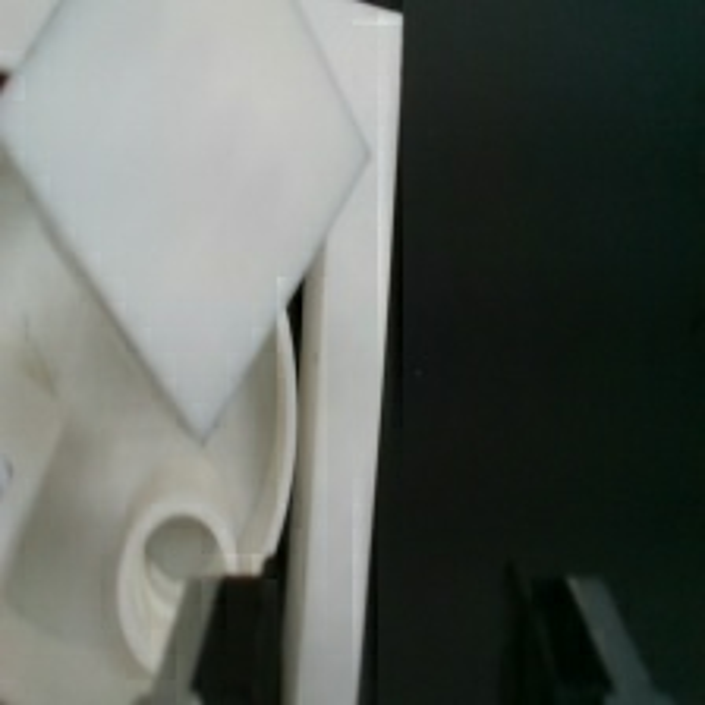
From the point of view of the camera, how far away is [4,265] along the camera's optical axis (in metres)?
0.136

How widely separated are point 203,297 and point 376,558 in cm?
13.8

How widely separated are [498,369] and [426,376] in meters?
0.032

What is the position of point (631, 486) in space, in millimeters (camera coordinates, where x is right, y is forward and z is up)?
(125, 228, -36)

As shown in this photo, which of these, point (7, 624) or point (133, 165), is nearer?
point (133, 165)

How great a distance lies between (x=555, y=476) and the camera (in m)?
0.215

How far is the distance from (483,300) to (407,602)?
7.5 centimetres

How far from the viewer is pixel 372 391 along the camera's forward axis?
0.498 feet

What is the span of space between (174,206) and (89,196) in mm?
10

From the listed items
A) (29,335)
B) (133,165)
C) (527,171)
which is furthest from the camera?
(527,171)

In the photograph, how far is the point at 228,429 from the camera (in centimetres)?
15.8

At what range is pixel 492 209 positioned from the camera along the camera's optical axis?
190mm

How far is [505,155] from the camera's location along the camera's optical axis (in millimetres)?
189

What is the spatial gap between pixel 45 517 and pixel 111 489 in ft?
0.062

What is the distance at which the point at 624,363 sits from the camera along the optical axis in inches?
8.58

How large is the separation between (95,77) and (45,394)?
0.334 ft

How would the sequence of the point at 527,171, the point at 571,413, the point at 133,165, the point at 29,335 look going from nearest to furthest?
the point at 133,165 → the point at 29,335 → the point at 527,171 → the point at 571,413

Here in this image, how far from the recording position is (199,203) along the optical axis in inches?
2.67

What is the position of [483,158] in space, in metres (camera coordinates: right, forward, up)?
(0.047, 0.186, 0.039)

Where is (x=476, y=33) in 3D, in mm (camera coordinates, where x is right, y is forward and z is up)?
(43, 179, 63)

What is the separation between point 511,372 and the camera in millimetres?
201

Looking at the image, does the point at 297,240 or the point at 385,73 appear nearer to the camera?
the point at 297,240

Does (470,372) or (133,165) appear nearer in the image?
(133,165)
